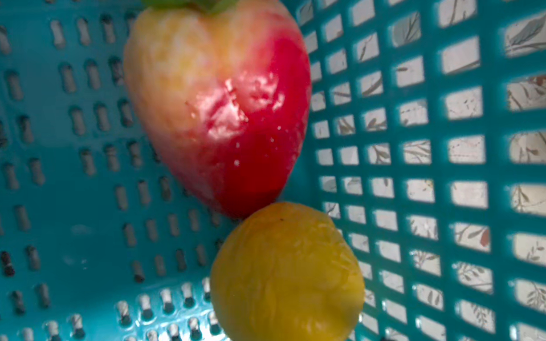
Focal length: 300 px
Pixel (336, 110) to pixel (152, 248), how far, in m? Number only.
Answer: 0.092
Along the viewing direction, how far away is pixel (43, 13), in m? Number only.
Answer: 0.109
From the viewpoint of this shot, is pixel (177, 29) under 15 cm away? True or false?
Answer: true
